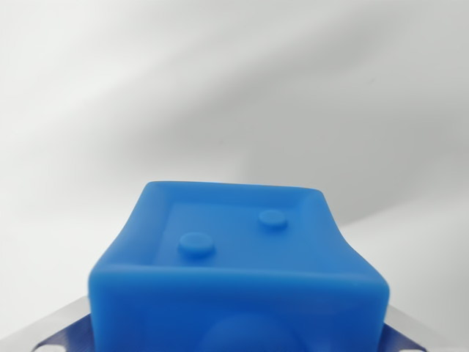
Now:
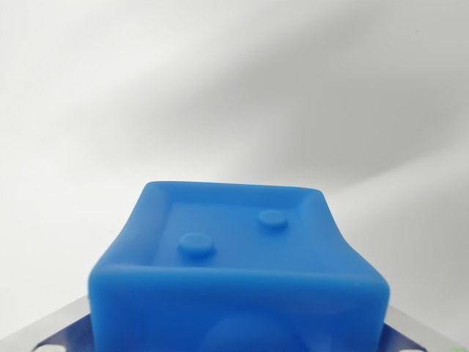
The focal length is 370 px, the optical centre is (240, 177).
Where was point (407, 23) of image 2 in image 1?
out of view
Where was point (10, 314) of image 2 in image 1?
[81, 258]
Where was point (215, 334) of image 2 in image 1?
moved
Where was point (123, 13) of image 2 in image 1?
out of view
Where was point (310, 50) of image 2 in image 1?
out of view
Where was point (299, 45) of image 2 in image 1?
out of view
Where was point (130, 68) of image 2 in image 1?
out of view
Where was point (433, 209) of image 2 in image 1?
out of view
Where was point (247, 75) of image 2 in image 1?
out of view
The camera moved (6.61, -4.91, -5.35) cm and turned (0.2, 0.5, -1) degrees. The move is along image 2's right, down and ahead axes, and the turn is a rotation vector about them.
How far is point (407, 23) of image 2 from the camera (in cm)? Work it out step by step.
Match in image 1: out of view, so can't triangulate
Depth by eye ≈ 18.9 cm
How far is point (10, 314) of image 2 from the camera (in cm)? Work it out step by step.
Match in image 1: (81, 258)
Lens distortion: small
Without the rotation = (81, 258) rotated by (-0.2, -0.5, 1) degrees = (76, 257)
Parallax in x = 76 - 10 = 66 px
Pixels from centre = 76 - 240 = -164 px
Depth = (focal length × move right - pixels from centre × move ahead) / parallax = (370 × 6.61 - (-164) × (-5.35)) / 66 = (2445.7 - 877.4) / 66 = 1568.3 / 66 = 23.8 cm
